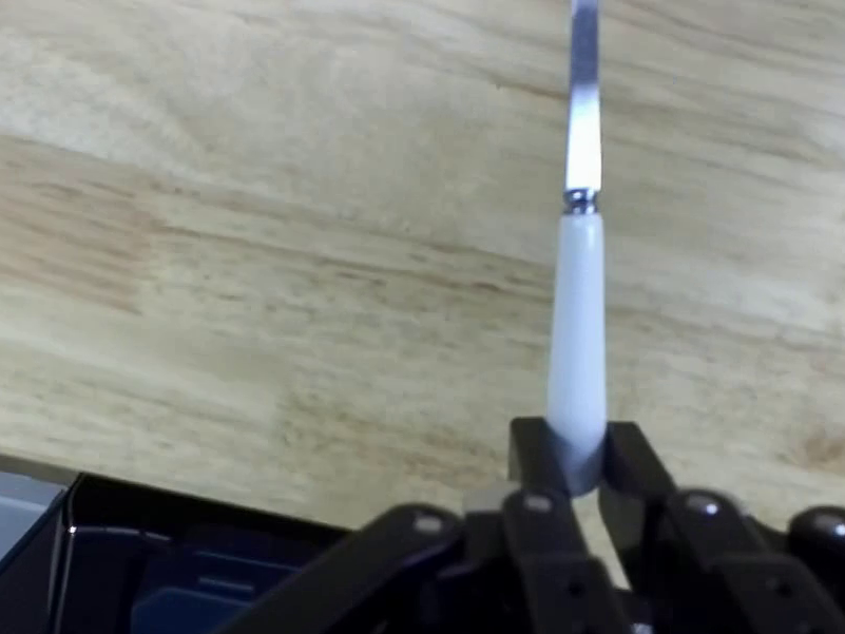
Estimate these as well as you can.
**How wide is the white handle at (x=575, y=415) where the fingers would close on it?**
Roughly 1.1 centimetres.

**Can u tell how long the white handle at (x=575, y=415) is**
I'd put the white handle at (x=575, y=415) at 5.8 centimetres.

